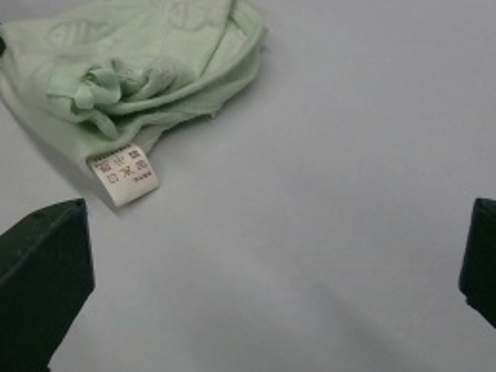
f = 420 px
> Estimate the small white care label's real width, not how big it looks in the image. In inches, please. Number only.
0.7
> What depth would a depth sensor at the camera report for the small white care label, in inches? Number only.
6.2
